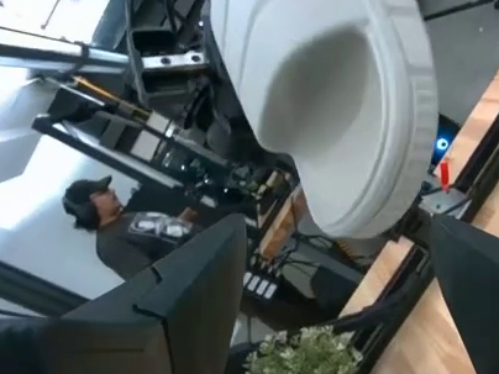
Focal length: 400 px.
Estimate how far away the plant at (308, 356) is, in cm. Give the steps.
True size ≈ 15.5 cm
Endpoints: (248, 356), (361, 356)
Size in pixels = 361 − 248 = 113 px
Distance from the camera = focal length × true size / size in pixels = 400 × 15.5 / 113 = 54.9 cm
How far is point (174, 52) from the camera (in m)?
0.28
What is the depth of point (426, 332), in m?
0.60
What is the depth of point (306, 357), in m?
0.52
